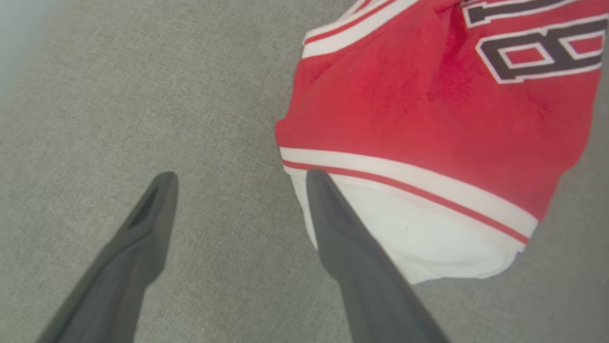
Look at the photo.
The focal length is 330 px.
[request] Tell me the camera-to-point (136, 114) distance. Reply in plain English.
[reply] Around 23.1cm.
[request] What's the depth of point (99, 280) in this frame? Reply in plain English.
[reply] Estimated at 6.3cm.
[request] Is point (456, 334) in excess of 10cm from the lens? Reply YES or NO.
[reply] YES
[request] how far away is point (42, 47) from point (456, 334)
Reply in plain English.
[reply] I'd say 39.3cm.
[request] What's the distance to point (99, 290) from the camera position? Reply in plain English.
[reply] 6.1cm from the camera.
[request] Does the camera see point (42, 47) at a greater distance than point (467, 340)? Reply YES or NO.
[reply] YES
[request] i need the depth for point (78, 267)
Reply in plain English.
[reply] I'd estimate 21.7cm.
